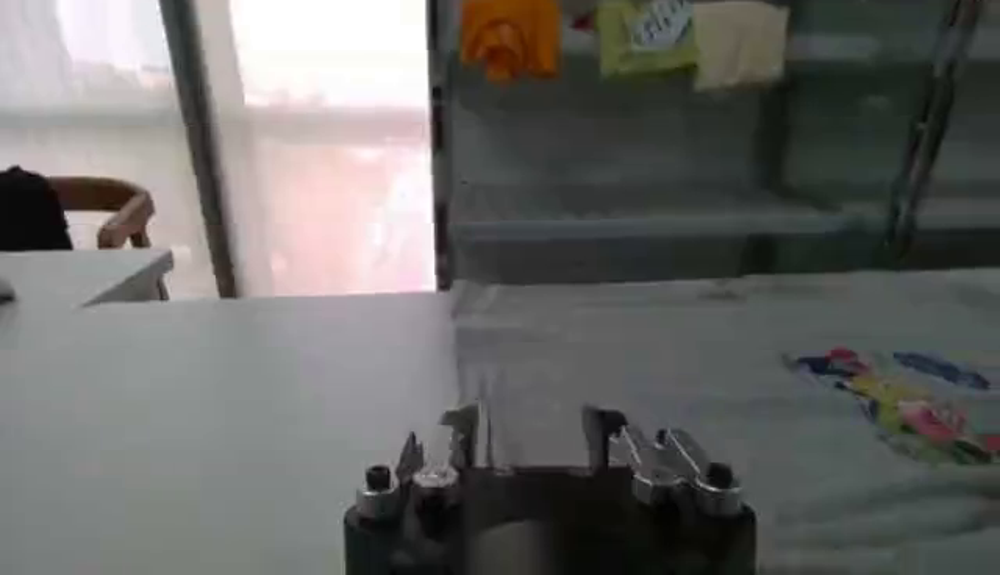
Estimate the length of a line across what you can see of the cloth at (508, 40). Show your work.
Actual span ≈ 18.2 cm
Edge pixels: (461, 40), (560, 40)
Span in the image = 560 - 461 = 99 px
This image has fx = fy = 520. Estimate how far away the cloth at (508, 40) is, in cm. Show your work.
Depth = focal length · actual span / span in the image = 520 · 18.2 / 99 = 95.6 cm
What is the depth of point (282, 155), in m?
1.545
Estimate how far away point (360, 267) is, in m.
1.666
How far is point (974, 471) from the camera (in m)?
0.291
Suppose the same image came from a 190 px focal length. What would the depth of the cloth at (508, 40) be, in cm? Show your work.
Depth = focal length · actual span / span in the image = 190 · 18.2 / 99 = 34.9 cm
